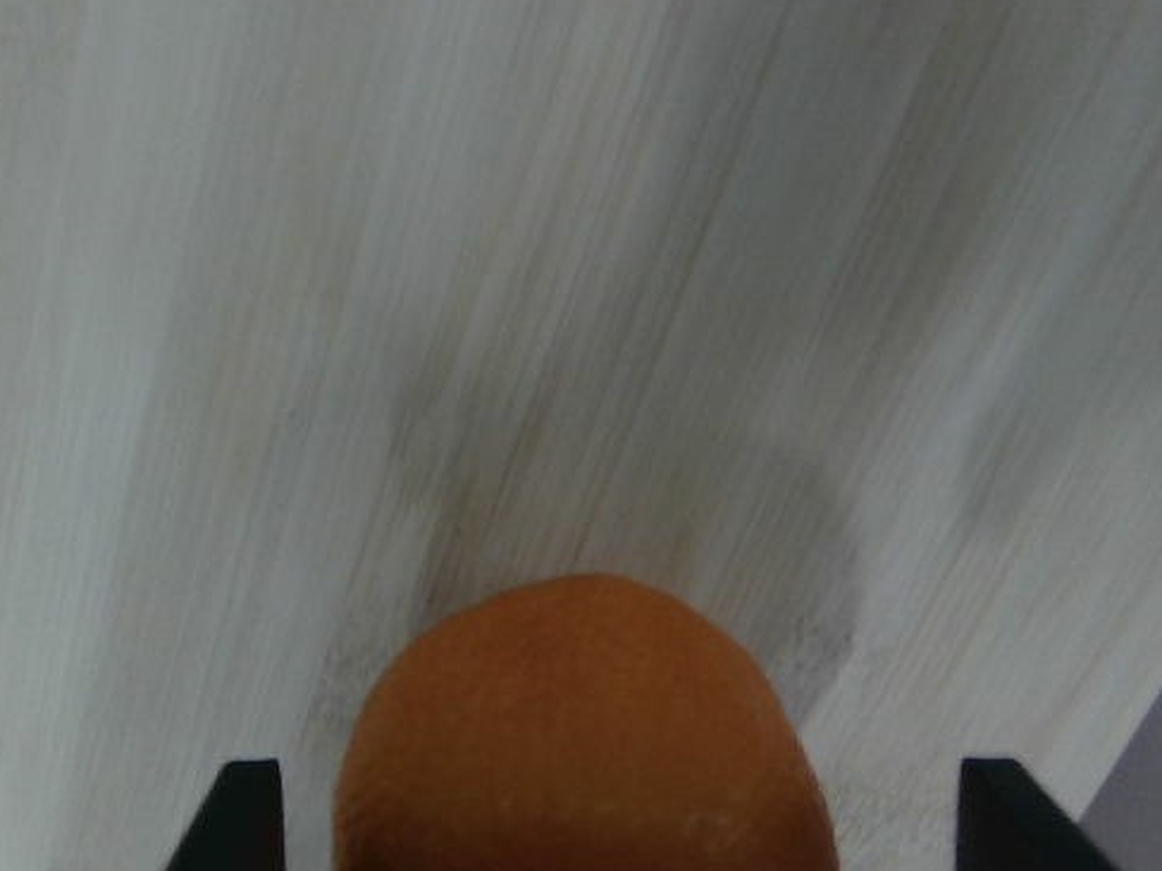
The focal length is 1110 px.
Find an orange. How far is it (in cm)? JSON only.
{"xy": [578, 781], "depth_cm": 13.4}
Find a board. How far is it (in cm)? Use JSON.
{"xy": [351, 227], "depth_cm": 16.4}
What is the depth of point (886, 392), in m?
0.178
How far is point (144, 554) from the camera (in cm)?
18.2
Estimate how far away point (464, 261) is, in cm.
16.6
